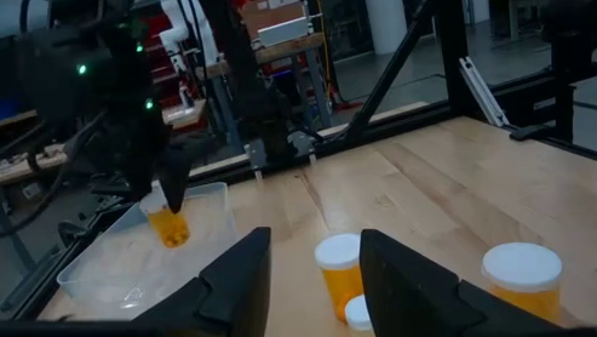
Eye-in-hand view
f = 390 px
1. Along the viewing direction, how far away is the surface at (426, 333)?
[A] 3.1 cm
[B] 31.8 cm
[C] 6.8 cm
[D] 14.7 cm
C
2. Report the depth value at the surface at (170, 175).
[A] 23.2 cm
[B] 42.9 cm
B
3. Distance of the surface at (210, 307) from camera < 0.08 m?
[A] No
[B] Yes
B
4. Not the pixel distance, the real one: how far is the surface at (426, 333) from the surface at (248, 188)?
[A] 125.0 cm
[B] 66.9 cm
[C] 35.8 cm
B
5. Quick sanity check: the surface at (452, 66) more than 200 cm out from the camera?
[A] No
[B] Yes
A
